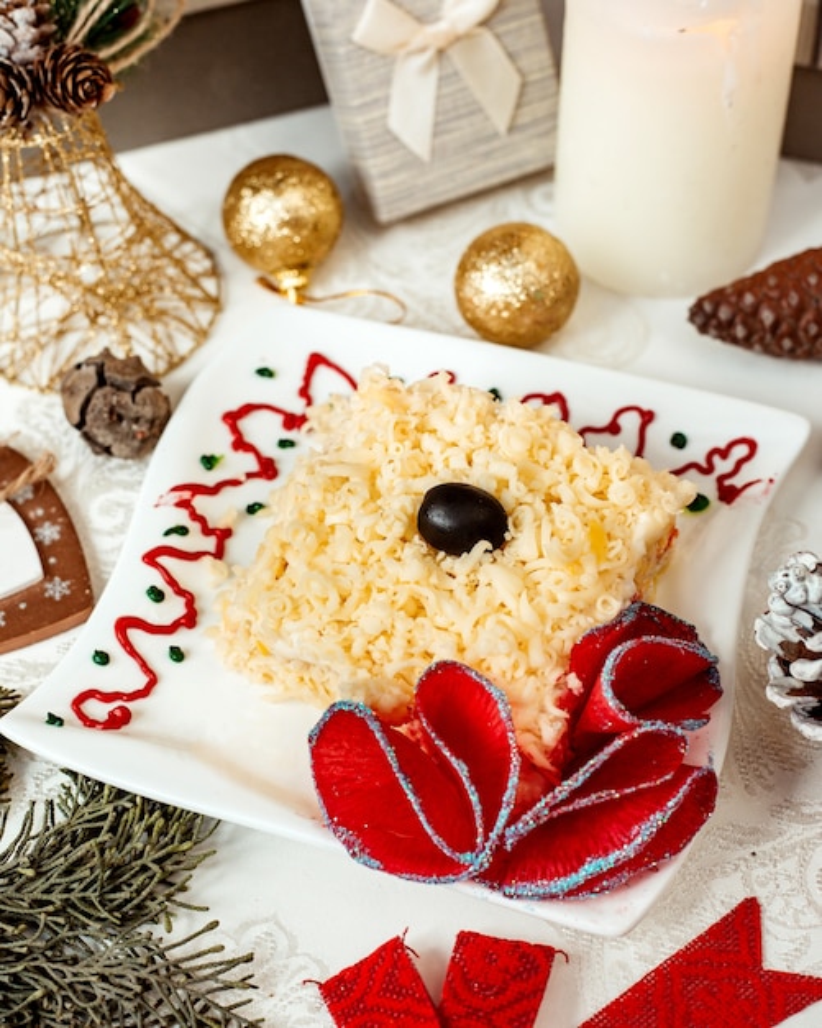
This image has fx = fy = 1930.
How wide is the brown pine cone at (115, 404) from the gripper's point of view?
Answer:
3.4 cm
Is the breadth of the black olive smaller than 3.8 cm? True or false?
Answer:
True
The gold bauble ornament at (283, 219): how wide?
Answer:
4.0 cm
